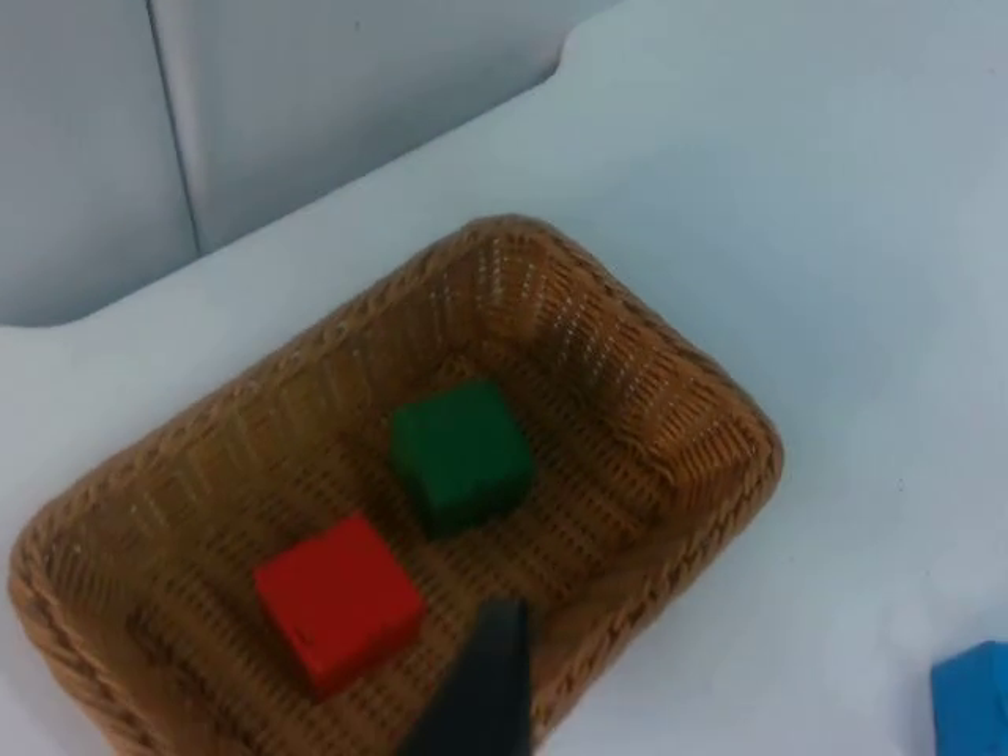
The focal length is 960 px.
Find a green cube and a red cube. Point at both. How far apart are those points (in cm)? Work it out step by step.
Green cube: pixel (460, 454), depth ≈ 41.5 cm
Red cube: pixel (339, 599), depth ≈ 37.4 cm
Offset across the image ≈ 7.0 cm
Depth offset = 41.5 - 37.4 = 4.1 cm
Straight-line distance = sqrt(offset across the image^2 + depth offset^2) = sqrt(7.0^2 + 4.1^2) = 8.1 cm
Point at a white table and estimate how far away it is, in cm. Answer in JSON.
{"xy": [819, 189], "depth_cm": 61.8}
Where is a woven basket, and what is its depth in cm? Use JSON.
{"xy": [693, 413], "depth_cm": 46.2}
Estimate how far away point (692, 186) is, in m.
0.603
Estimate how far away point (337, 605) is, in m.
0.373
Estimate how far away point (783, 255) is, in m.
0.585
